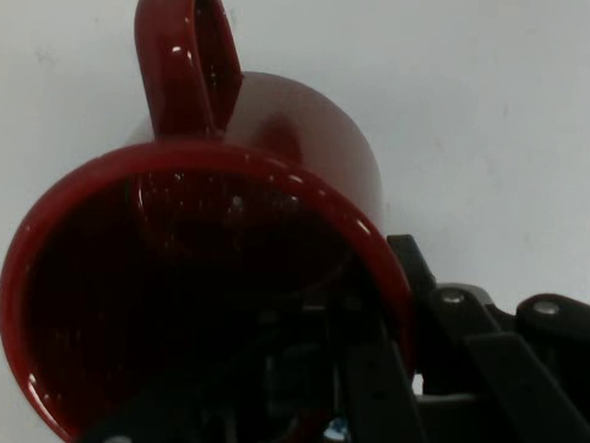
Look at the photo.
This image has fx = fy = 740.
Query: The spot at (53, 142) is how far from the camera in cm? Format: JSON
Result: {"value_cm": 35.3}
Query: Tell me how far it is between the spot at (536, 333) and the spot at (120, 442). [cm] Format: JSON
Result: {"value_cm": 7.9}
Query: From the viewpoint of this shot, is the spot at (557, 334) under 23cm away? Format: JSON
Result: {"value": true}
Query: Guess how far the spot at (12, 165) is from the lens. [cm] Format: JSON
Result: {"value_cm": 35.8}
Query: Determine the distance from the spot at (557, 334) to the spot at (53, 142). [cm] Format: JSON
Result: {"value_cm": 27.5}
